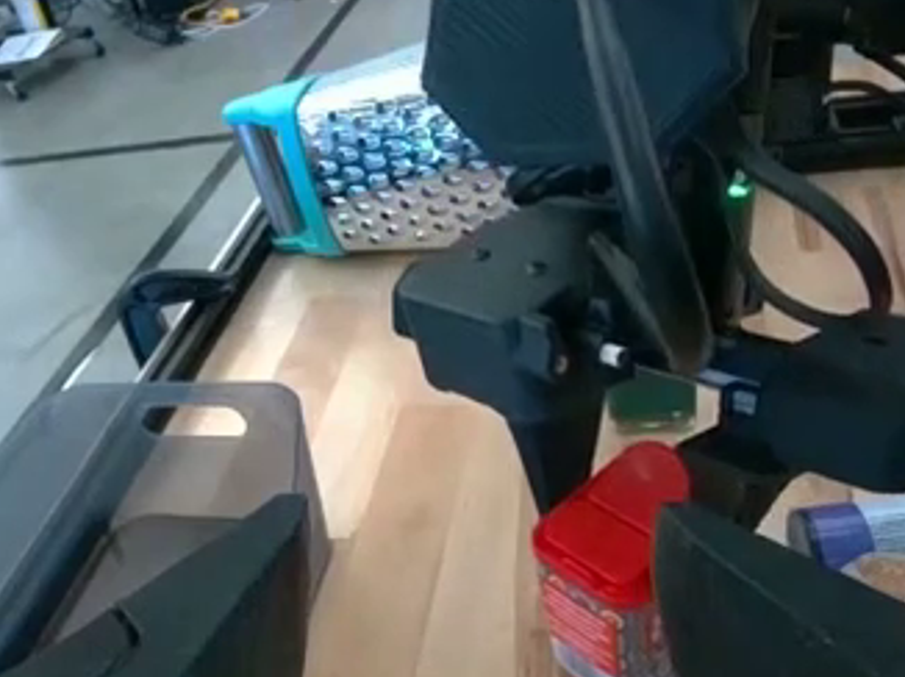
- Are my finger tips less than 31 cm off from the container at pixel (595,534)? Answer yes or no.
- Yes
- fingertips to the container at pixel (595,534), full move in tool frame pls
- Right 5.3 cm, then down 9.5 cm, then forward 16.6 cm
